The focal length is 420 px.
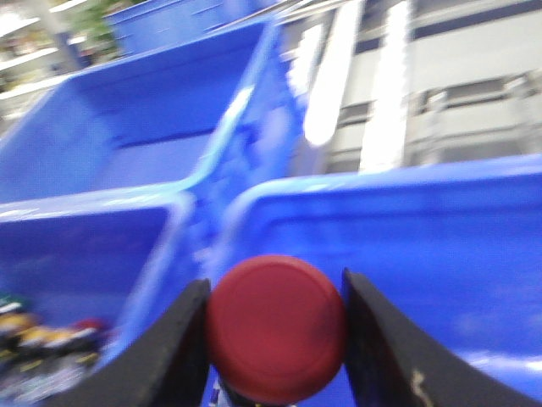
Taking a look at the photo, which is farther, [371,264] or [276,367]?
[371,264]

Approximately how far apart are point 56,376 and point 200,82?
1.481 ft

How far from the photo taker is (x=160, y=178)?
701mm

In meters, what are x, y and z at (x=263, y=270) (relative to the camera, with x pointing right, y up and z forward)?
(-0.001, -0.020, 0.109)

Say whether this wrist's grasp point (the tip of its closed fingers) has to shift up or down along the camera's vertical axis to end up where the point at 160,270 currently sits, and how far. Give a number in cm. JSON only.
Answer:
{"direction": "down", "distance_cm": 2.6}

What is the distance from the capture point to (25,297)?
608 millimetres

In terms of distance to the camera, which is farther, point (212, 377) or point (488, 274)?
point (488, 274)

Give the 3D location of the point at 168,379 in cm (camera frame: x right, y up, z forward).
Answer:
(-1.7, -3.2, 7.2)

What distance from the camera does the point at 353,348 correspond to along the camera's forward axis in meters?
0.101

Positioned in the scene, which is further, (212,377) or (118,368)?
(212,377)

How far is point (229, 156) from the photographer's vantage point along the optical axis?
419mm

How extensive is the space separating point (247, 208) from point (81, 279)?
320 mm

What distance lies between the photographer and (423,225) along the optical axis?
0.309 metres

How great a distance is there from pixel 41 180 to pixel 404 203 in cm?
61.1

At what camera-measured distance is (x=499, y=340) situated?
343mm

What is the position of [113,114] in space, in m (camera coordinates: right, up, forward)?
(-0.289, 0.147, 0.780)

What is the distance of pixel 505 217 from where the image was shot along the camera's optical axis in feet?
0.932

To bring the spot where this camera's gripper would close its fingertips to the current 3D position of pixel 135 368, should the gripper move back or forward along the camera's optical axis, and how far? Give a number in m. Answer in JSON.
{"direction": "back", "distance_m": 0.043}

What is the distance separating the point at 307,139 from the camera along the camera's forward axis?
24.15 inches

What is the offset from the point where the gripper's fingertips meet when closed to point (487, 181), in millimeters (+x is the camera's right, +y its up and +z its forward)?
(134, 40, 147)

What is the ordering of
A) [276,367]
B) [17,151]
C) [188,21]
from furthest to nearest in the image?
[188,21] > [17,151] > [276,367]

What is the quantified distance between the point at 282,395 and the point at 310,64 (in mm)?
776

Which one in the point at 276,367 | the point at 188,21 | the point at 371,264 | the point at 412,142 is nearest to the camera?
the point at 276,367

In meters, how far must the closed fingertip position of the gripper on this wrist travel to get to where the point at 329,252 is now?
0.252

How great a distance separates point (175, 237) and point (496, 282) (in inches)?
10.30

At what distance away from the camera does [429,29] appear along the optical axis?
840 mm

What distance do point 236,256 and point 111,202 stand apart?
0.554 feet
